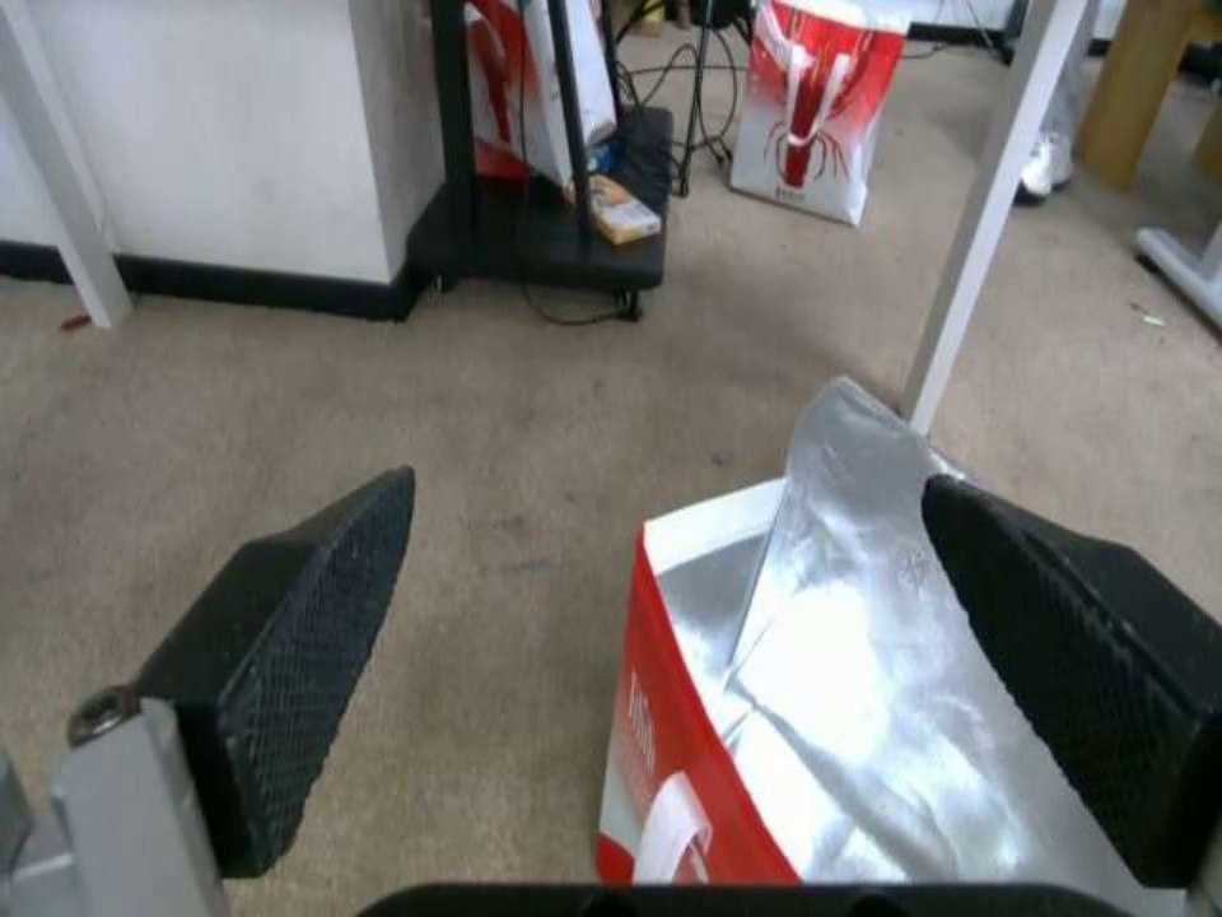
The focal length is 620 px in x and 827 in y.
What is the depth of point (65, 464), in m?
0.759
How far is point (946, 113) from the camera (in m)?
1.891
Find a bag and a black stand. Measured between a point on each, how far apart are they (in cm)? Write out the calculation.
Bag: pixel (825, 55), depth ~ 119.9 cm
Black stand: pixel (485, 227), depth ~ 105.1 cm
Gap in the image plane ~ 70.4 cm
Depth gap = 119.9 - 105.1 = 14.8 cm
Distance = sqrt(gap in the image plane**2 + depth gap**2) = sqrt(70.4**2 + 14.8**2) = 71.9 cm
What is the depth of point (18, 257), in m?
0.995
